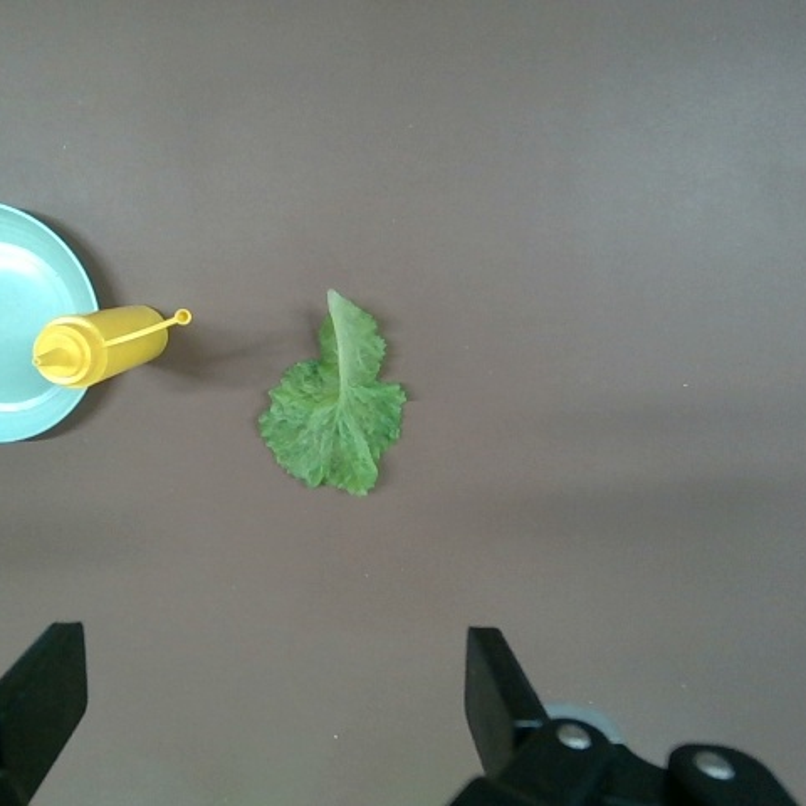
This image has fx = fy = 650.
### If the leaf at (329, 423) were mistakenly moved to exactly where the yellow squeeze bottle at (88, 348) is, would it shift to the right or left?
left

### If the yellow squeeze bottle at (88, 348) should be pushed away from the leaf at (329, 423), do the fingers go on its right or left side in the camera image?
right

